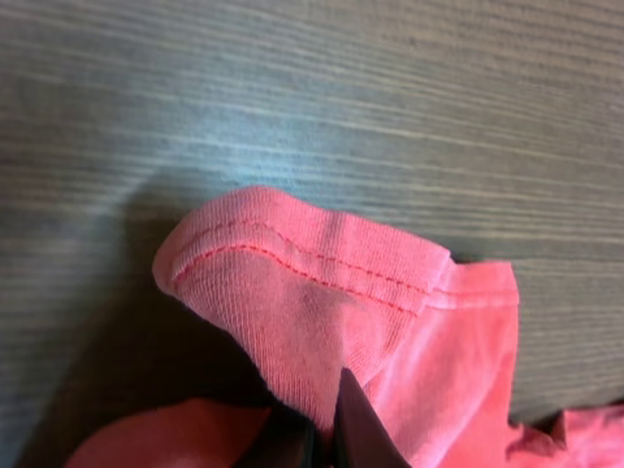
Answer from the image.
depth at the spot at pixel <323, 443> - 3 in.
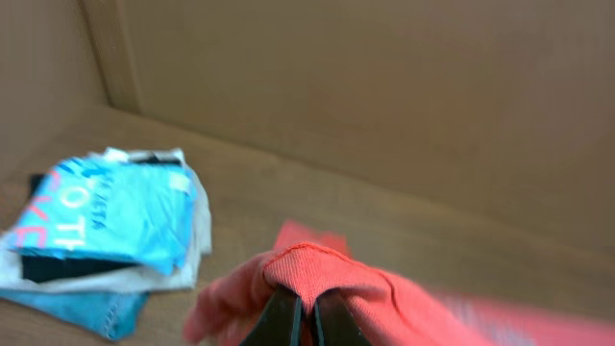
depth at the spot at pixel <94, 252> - 17 in.
